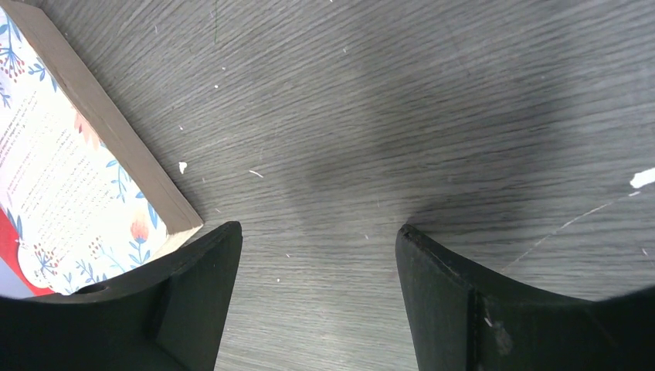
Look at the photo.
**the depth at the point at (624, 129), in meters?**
~0.098 meters

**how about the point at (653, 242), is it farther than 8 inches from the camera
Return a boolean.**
False

